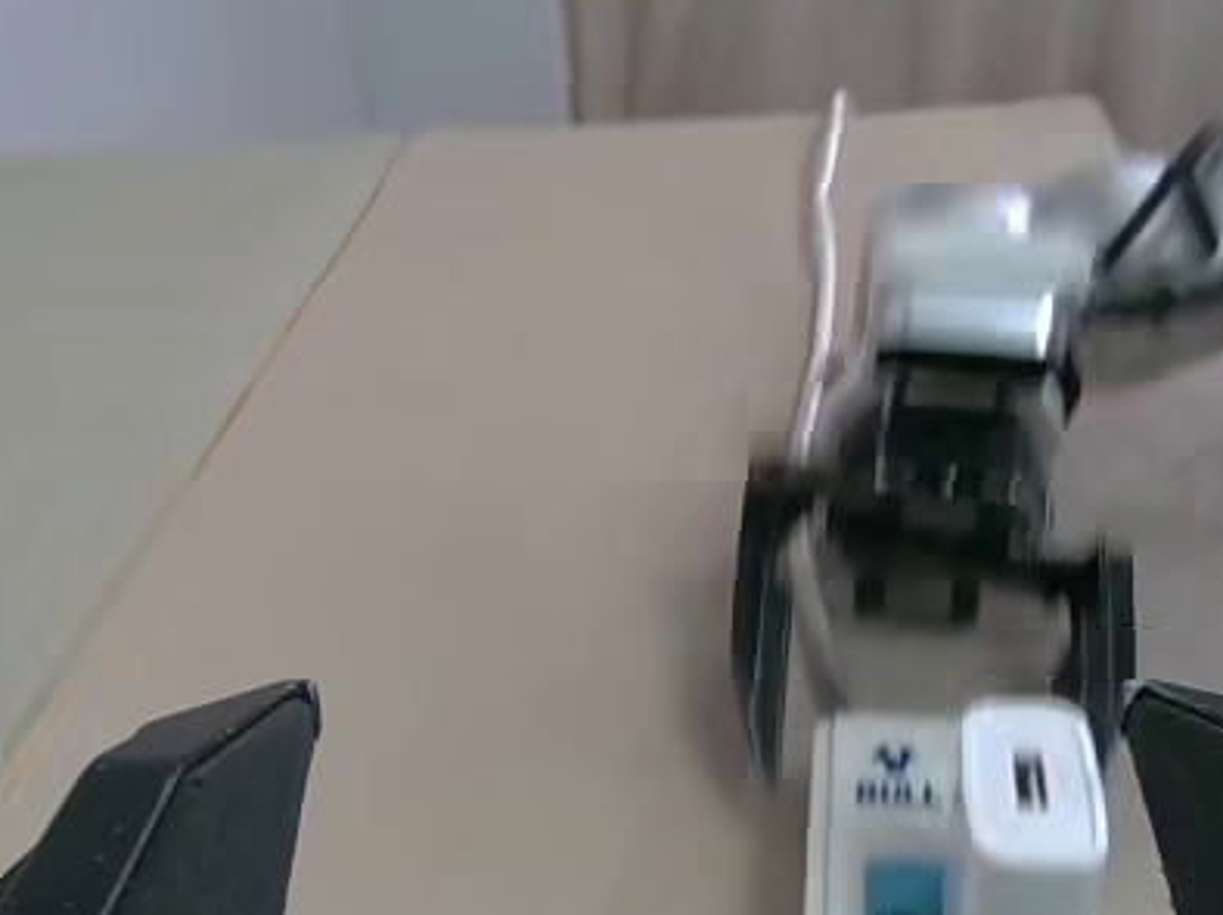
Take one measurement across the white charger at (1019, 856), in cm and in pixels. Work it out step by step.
Physical size ≈ 2.2 cm
Edges: (965, 852), (1101, 863)
Apparent size = √((1101 − 965)² + (863 − 852)²) = 136 px
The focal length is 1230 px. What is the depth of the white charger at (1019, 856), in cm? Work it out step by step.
Distance = focal length × physical size ÷ apparent size = 1230 × 2.2 ÷ 136 = 19.9 cm
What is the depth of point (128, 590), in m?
0.409
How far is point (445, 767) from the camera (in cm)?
33.6
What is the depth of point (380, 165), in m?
0.710
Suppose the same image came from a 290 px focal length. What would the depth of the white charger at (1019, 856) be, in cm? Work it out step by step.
Distance = focal length × physical size ÷ apparent size = 290 × 2.2 ÷ 136 = 4.7 cm
